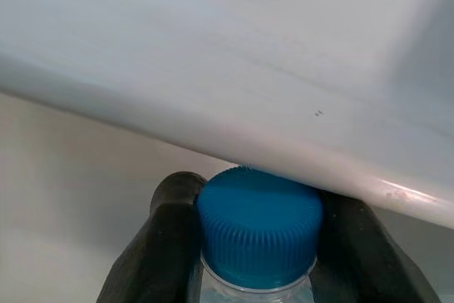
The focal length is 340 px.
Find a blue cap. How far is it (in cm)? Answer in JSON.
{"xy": [260, 217], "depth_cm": 7.3}
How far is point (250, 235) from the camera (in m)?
0.071
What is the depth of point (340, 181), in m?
0.075
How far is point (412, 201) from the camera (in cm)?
7.4
